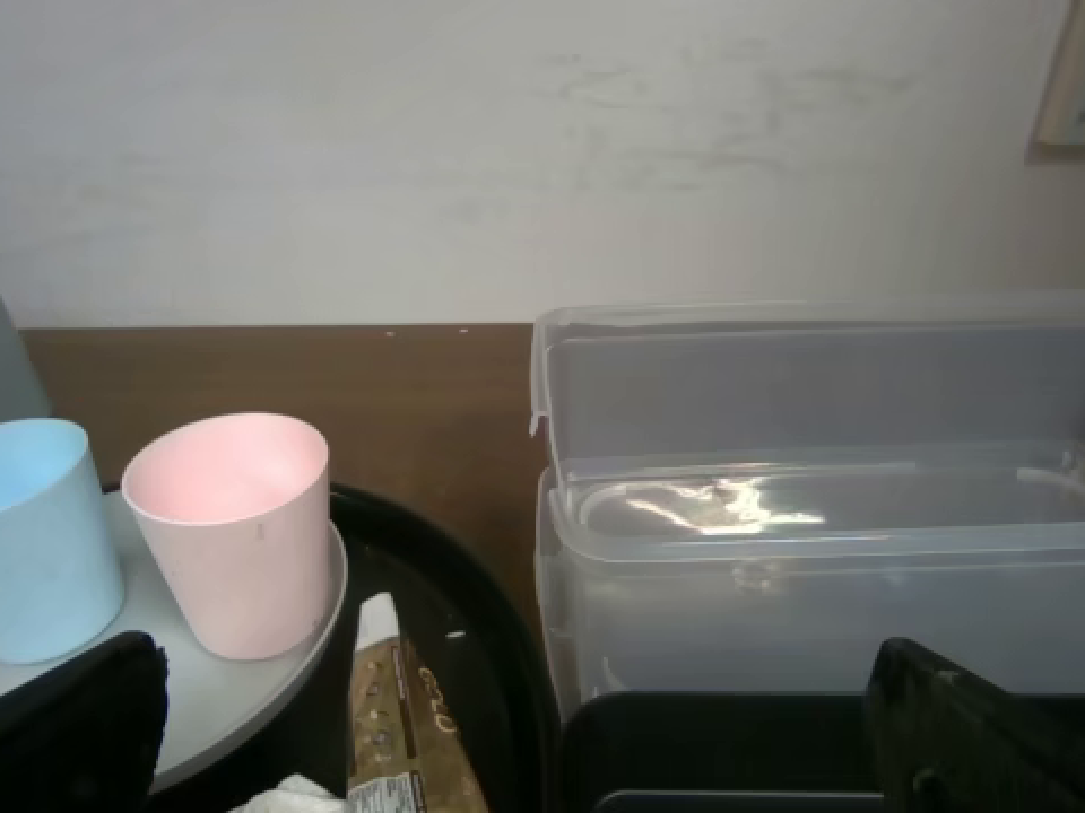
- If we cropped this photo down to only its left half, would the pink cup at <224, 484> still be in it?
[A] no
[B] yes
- B
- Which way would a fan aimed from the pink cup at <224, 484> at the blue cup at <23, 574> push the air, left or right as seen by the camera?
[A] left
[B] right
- A
